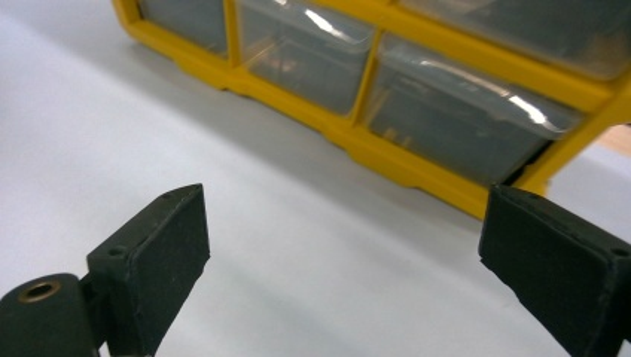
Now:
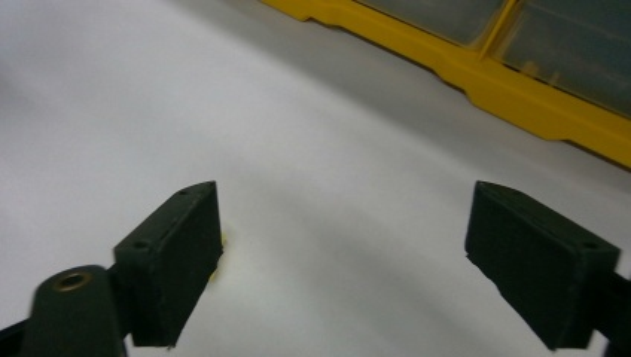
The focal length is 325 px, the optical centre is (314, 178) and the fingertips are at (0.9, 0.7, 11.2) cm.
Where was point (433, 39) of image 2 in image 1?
[319, 110]
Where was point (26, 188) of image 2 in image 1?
out of view
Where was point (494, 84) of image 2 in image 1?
[364, 145]
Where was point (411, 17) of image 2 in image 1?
[302, 93]
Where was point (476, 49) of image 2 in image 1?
[349, 119]
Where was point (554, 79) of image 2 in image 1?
[406, 143]
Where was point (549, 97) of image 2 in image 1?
[402, 157]
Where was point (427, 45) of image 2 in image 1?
[315, 114]
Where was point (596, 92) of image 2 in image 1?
[431, 153]
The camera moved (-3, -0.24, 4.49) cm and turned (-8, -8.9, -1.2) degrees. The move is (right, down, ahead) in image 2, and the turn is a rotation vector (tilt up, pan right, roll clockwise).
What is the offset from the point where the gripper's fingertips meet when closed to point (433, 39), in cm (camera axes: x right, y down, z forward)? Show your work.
Match in image 1: (319, 110)
Lens distortion: small
With the camera's turn undone = (319, 110) rotated by (8, 8.9, 1.2) degrees = (373, 60)
Disparity in x = 373 − 433 = -60 px
Pixels from centre = 373 − 314 = 59 px
Depth = (focal length × move right − pixels from centre × move ahead) ÷ disparity = (325 × (-3) − 59 × 4.49) ÷ (-60) = (-975 − 264.91) ÷ (-60) = -1239.91 ÷ (-60) = 20.7 cm
Right of the camera = (x − centre x) × depth ÷ focal length = (433 − 314) × 20.7 ÷ 325 = 7.6 cm
Down from the camera = (y − centre y) × depth ÷ focal length = (39 − 178) × 20.7 ÷ 325 = -8.9 cm
From the fingertips = (right, down, depth) − fingertips = (7.6, -8.9, 20.7) − (0.9, 0.7, 11.2) = (6.7, -9.6, 9.5) cm
If I closed now, would that point be between the fingertips? no
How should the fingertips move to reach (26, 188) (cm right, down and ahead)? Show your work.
Match in image 1: out of view, so can't triangulate
Depth by eye ≈ 18.2 cm
Right of the camera ≈ -16.4 cm
Down from the camera ≈ 0.6 cm
From the fingertips = (right, down, depth) − fingertips = (-16.4, 0.6, 18.2) − (0.9, 0.7, 11.2) = (-17.3, -0.1, 7.0) cm
If I closed now, would that point be between the fingertips? no
